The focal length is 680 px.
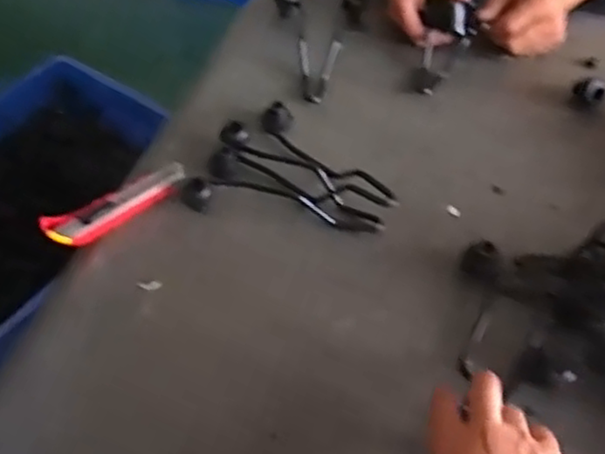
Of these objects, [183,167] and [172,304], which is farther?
[183,167]

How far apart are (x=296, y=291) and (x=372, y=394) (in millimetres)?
117

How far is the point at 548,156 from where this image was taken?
753 millimetres

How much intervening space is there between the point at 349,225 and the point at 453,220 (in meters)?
0.105

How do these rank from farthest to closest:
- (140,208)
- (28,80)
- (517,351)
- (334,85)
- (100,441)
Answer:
(28,80) → (334,85) → (140,208) → (517,351) → (100,441)

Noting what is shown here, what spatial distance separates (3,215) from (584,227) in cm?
101.2

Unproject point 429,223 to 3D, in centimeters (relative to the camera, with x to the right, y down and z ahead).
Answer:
(12.5, -0.5, 69.8)

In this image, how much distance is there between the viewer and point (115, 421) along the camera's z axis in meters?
0.557

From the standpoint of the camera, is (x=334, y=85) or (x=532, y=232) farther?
(x=334, y=85)

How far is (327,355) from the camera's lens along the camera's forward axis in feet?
2.008

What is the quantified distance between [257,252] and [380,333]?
0.455 feet

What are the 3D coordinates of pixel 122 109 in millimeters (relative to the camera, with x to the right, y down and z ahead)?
(-434, -283, 1577)

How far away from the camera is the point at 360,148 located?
29.61 inches

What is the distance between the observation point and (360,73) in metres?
0.831

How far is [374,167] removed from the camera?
0.737 m

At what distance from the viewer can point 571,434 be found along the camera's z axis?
1.915 feet

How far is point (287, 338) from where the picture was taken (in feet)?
2.042

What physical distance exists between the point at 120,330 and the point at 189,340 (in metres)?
0.062

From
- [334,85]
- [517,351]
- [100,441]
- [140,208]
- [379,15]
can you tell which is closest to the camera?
[100,441]

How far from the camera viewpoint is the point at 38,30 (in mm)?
2035

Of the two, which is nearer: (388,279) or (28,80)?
(388,279)

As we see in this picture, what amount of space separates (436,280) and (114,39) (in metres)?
1.779

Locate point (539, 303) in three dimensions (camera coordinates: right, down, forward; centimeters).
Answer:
(20.6, 6.5, 63.5)
